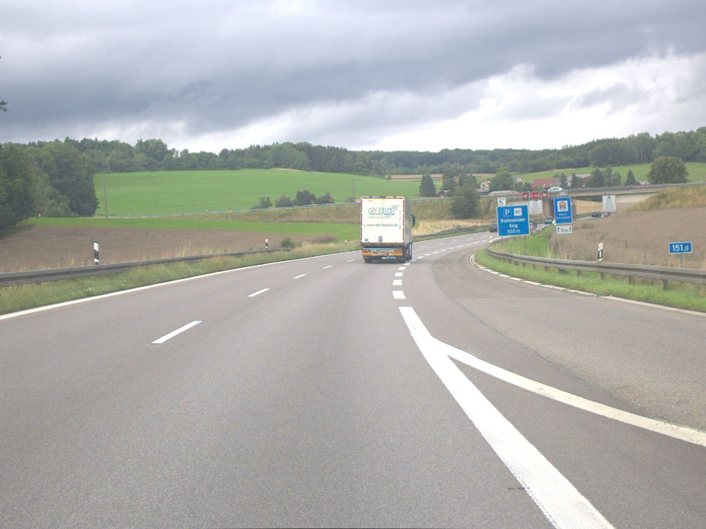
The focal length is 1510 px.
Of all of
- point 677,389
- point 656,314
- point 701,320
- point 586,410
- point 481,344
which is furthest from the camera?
point 656,314

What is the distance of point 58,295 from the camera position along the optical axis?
34.4m

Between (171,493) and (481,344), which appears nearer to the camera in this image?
(171,493)

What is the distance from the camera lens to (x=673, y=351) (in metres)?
20.6

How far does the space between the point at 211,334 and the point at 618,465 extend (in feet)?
45.7

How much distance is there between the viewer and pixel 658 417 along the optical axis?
518 inches

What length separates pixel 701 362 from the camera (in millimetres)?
18740

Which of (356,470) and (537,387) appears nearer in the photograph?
(356,470)

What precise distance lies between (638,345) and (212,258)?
4365cm

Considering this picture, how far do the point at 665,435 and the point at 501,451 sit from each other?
68.3 inches

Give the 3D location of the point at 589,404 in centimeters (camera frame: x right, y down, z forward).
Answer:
(220, 129, 1410)

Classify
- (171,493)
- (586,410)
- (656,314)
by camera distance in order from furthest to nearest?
(656,314)
(586,410)
(171,493)

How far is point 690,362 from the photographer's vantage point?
61.5 ft

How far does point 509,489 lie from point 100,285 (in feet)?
104

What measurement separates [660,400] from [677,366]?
3.65 meters

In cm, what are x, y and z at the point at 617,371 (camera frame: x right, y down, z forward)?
(305, 123, 1750)

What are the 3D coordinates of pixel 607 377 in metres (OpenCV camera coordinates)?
(2.84, 1.25, 16.91)

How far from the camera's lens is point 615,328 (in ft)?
83.2

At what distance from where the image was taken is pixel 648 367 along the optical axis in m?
18.1

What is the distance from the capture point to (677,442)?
1140 cm

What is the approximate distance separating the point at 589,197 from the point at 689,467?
141 ft

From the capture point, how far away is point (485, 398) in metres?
14.6
